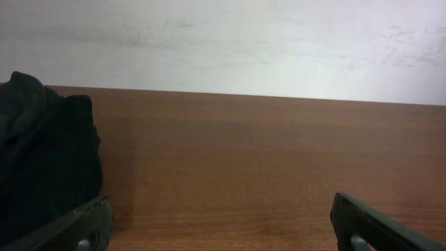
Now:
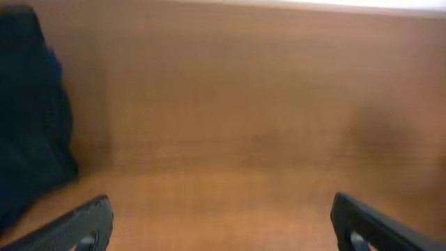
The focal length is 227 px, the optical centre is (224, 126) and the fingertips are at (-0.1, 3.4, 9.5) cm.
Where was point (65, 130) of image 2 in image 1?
[96, 188]
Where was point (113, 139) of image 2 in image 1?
[135, 205]
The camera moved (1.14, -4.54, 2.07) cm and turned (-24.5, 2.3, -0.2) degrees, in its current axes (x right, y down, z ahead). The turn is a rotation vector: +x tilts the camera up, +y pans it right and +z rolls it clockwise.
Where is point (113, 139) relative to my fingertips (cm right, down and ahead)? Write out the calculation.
In image 1: (135, 205)
Lens distortion: small
With the camera's turn undone = (135, 205) rotated by (24.5, -2.3, 0.2) degrees = (129, 105)
Parallax in y = 105 - 139 = -34 px
Pixels from centre = 105 - 126 = -21 px
Depth = (focal length * move down - pixels from centre * move ahead) / parallax = (227 * (-4.54) - (-21) * 2.07) / (-34) = (-1030.58 - (-43.47)) / (-34) = -987.11 / (-34) = 29.0 cm
Right of the camera = (x - centre x) * depth / focal length = (113 - 224) * 29.0 / 227 = -14.2 cm
Down from the camera = (y - centre y) * depth / focal length = (139 - 126) * 29.0 / 227 = 1.7 cm
Offset = (right, down, depth) - fingertips = (-14.2, 1.7, 29.0) - (-0.1, 3.4, 9.5) = (-14.1, -1.7, 19.5) cm
Is that point where the fingertips would close? no
